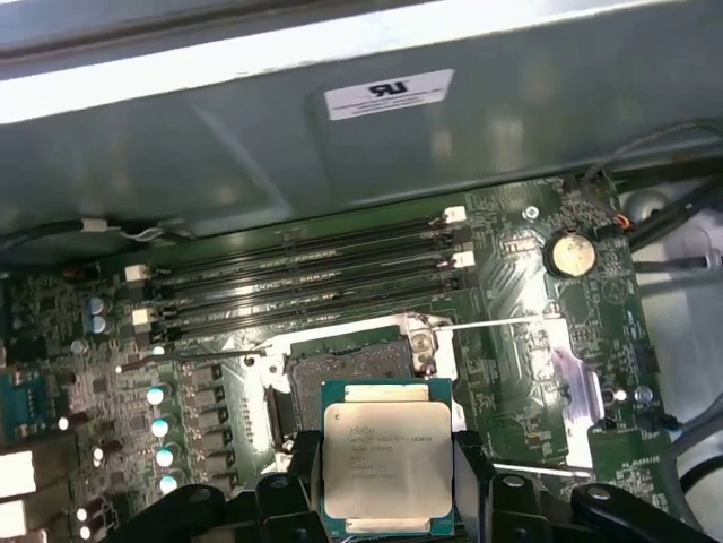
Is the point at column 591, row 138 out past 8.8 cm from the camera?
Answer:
yes
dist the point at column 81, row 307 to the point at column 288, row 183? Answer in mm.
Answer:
around 133 mm
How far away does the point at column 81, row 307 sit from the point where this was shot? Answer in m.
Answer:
around 0.219 m
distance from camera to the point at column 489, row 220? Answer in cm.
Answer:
around 21.7 cm
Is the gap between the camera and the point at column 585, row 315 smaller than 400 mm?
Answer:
yes
